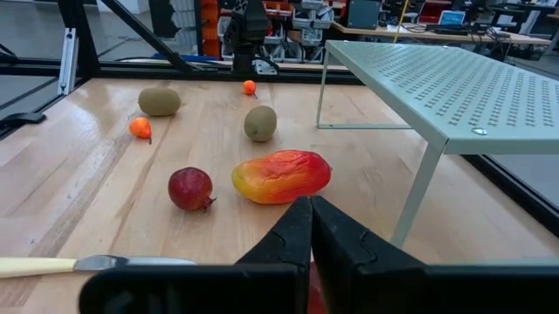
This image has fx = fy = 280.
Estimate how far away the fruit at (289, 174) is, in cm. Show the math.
Real span: about 11.2 cm
Edges: (239, 190), (326, 163)
Apparent span = sqrt((326 - 239)^2 + (190 - 163)^2) = 91 px
Depth = focal length * real span / apparent span = 280 * 11.2 / 91 = 34.5 cm
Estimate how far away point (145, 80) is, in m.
0.687
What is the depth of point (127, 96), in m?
0.598
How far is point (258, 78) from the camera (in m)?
0.724
